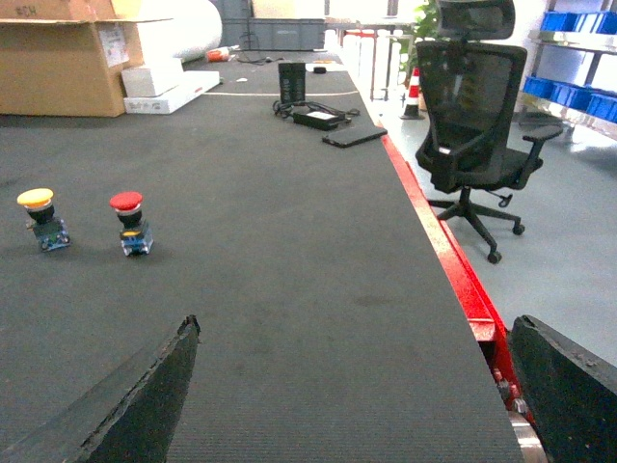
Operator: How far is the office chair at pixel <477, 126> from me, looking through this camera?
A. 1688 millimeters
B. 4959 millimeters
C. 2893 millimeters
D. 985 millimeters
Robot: A
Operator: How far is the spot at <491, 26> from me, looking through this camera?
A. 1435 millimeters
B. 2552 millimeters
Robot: A
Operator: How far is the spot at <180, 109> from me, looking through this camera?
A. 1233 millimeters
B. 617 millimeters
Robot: A
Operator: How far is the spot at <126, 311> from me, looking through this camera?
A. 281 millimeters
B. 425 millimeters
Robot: B
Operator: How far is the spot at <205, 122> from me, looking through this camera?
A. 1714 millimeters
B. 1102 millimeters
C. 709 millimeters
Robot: B
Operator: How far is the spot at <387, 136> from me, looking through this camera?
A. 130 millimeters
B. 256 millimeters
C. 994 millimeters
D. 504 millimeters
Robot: C
